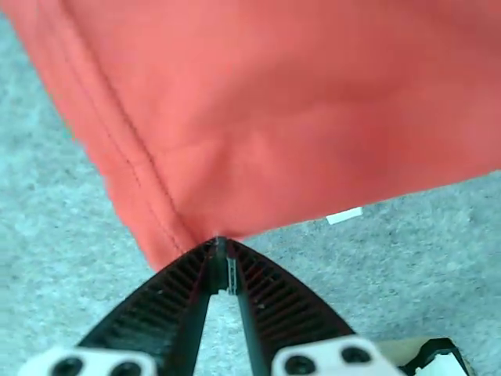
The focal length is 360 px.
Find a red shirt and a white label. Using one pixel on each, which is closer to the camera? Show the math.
Red shirt: pixel (297, 110), depth: about 12.4 cm
White label: pixel (344, 215), depth: about 15.2 cm
Compare the depths: 12.4 < 15.2
Closer: red shirt
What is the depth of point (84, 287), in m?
0.159
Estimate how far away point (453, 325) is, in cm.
19.9
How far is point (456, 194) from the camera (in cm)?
15.1
